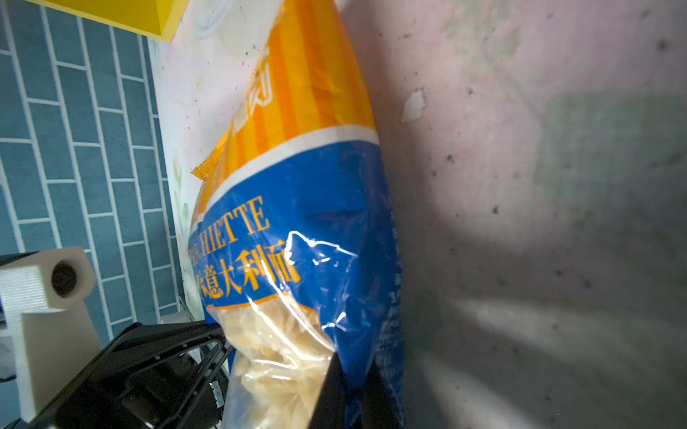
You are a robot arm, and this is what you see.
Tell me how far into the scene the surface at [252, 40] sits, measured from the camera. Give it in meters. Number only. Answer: 0.179
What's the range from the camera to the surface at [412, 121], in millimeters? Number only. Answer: 98
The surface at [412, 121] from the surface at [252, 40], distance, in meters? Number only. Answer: 0.154
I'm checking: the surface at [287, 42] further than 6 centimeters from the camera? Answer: yep
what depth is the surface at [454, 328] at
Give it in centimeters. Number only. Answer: 9.8
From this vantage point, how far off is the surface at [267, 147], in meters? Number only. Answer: 0.086
